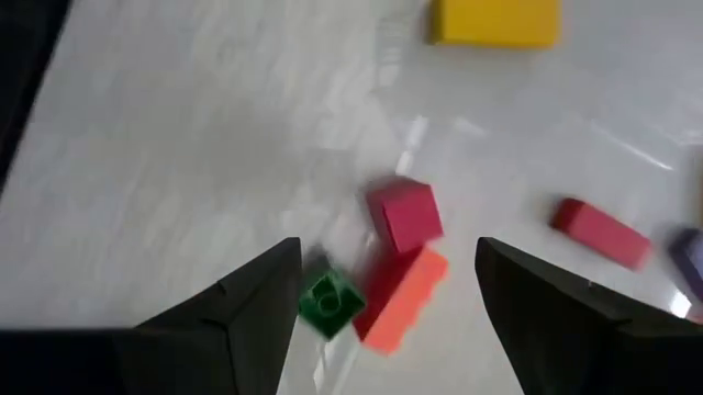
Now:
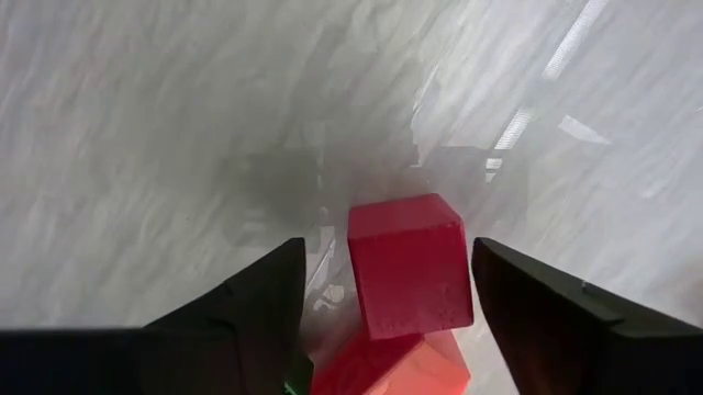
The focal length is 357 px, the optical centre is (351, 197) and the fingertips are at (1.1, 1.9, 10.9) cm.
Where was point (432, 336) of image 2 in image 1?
[427, 245]
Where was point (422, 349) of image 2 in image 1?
[424, 253]
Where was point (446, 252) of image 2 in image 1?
[428, 208]
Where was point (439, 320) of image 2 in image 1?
[430, 238]
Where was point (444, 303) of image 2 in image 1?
[431, 229]
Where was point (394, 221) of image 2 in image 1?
[402, 196]
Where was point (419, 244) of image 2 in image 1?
[416, 204]
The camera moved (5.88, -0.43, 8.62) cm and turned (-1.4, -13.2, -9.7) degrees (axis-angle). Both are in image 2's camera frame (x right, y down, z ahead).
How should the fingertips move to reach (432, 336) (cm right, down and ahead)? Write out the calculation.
In image 1: (427, 245)
Lens distortion: small
With the camera's turn undone = (427, 245) rotated by (1.4, 13.2, 9.7) degrees = (509, 260)
Disparity in x = 509 - 432 = 77 px
Pixels from centre = 509 - 351 = 158 px
Depth = (focal length * move right - pixels from centre * move ahead) / disparity = (357 * 5.88 - 158 * 8.62) / 77 = (2099.16 - 1361.96) / 77 = 737.2 / 77 = 9.6 cm
Right of the camera = (x - centre x) * depth / focal length = (432 - 351) * 9.6 / 357 = 2.2 cm
Down from the camera = (y - centre y) * depth / focal length = (336 - 197) * 9.6 / 357 = 3.7 cm
From the fingertips = (right, down, depth) - fingertips = (2.2, 3.7, 9.6) - (1.1, 1.9, 10.9) = (1.1, 1.8, -1.3) cm
Between the fingers? maybe
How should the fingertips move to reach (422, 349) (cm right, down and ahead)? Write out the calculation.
In image 1: (424, 253)
Lens distortion: small
With the camera's turn undone = (424, 253) rotated by (1.4, 13.2, 9.7) degrees = (504, 268)
Disparity in x = 504 - 422 = 82 px
Pixels from centre = 504 - 351 = 153 px
Depth = (focal length * move right - pixels from centre * move ahead) / disparity = (357 * 5.88 - 153 * 8.62) / 82 = (2099.16 - 1318.86) / 82 = 780.3 / 82 = 9.5 cm
Right of the camera = (x - centre x) * depth / focal length = (422 - 351) * 9.5 / 357 = 1.9 cm
Down from the camera = (y - centre y) * depth / focal length = (349 - 197) * 9.5 / 357 = 4.0 cm
From the fingertips = (right, down, depth) - fingertips = (1.9, 4.0, 9.5) - (1.1, 1.9, 10.9) = (0.8, 2.1, -1.4) cm
Between the fingers? maybe
